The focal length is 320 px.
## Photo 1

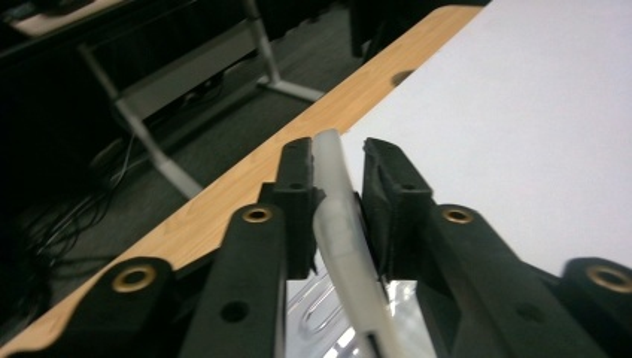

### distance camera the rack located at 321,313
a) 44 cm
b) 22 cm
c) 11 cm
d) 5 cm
b)

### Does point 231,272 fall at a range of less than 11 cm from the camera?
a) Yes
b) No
a)

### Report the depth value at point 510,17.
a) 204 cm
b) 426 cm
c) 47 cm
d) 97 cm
c)

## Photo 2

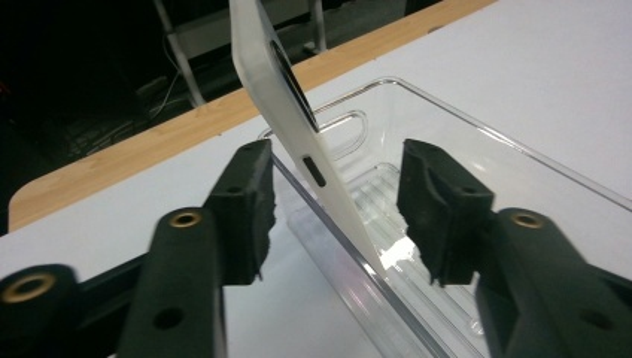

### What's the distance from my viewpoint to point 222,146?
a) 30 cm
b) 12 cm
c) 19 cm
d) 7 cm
a)

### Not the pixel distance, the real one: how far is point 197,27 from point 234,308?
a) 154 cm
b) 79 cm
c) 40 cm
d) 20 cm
a)

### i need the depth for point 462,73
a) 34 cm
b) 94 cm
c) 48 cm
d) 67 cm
a)

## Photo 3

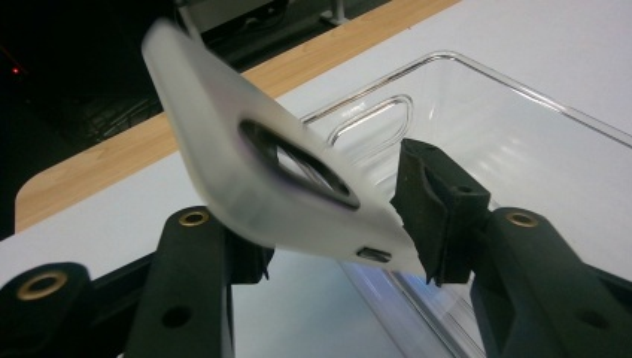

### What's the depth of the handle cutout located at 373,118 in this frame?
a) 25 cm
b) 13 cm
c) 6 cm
a)

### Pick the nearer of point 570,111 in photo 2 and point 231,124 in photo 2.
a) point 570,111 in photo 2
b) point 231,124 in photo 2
a)

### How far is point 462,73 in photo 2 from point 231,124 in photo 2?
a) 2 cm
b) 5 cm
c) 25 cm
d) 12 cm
c)

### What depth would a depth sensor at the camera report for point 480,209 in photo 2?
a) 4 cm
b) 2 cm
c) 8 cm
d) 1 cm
c)

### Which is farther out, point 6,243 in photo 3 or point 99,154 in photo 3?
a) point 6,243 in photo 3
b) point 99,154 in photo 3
b)

